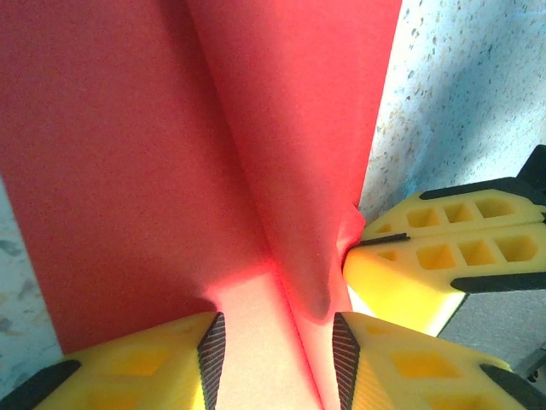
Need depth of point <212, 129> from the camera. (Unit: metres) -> around 0.067 metres
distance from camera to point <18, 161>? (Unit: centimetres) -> around 4.8 centimetres
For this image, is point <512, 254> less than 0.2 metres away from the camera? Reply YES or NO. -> YES
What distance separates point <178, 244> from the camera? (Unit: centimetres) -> around 7.4 centimetres
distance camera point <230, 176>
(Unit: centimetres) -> around 7.5 centimetres
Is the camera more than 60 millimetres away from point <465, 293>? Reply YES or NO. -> YES
